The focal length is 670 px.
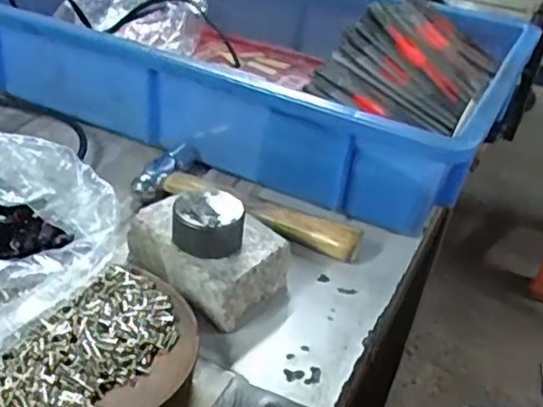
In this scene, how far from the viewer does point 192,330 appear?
0.317m

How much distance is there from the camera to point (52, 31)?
1.569 ft

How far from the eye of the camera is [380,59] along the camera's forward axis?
1.650 feet

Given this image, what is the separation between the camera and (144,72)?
1.535 ft

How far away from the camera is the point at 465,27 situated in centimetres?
64.6

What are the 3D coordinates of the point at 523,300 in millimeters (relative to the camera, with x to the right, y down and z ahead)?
(569, 222, 1562)

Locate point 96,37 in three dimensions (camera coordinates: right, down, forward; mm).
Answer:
(-121, -114, 465)

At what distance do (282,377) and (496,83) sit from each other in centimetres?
26.3

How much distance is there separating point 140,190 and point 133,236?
5.9 centimetres

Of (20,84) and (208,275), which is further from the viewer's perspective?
(20,84)

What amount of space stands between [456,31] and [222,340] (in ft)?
1.374

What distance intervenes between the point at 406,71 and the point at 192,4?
27.8 centimetres

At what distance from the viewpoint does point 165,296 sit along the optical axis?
13.23 inches

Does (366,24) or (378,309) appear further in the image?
(366,24)

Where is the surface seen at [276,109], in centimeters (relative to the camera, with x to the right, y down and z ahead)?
(0.2, -5.9, 43.3)

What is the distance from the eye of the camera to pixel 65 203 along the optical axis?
35.9 cm

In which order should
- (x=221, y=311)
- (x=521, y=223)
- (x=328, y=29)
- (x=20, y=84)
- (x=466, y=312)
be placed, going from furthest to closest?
(x=521, y=223), (x=466, y=312), (x=328, y=29), (x=20, y=84), (x=221, y=311)

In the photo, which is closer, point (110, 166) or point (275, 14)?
point (110, 166)

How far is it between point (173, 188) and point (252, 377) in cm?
16.5

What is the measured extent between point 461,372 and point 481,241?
41.5cm

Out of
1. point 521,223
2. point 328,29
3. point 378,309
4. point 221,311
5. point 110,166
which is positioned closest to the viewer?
point 221,311

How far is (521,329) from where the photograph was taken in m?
1.484

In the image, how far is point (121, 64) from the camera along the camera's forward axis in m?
0.474
